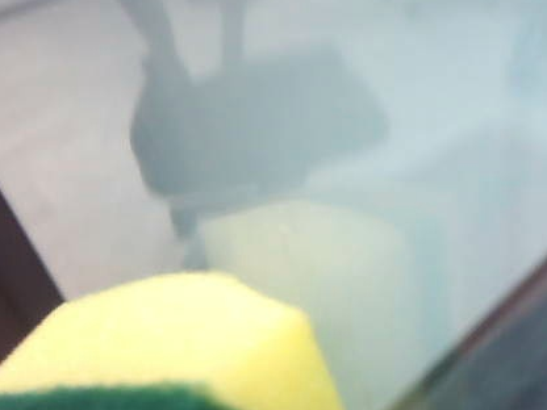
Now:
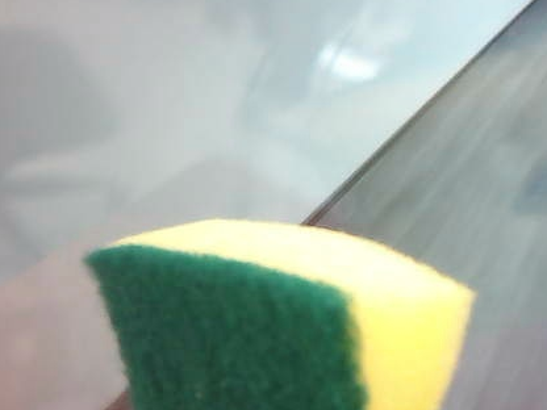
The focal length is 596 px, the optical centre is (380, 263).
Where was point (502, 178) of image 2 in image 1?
out of view
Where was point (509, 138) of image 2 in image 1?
out of view
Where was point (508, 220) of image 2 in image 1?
out of view
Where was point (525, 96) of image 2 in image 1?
out of view
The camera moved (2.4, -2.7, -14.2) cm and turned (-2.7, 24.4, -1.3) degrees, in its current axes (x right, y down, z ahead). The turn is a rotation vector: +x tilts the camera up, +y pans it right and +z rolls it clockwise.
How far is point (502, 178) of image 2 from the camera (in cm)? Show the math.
Match in image 1: out of view, so can't triangulate
Estimated depth: about 239.1 cm
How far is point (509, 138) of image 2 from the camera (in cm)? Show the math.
Match in image 1: out of view, so can't triangulate
Estimated depth: about 265.9 cm
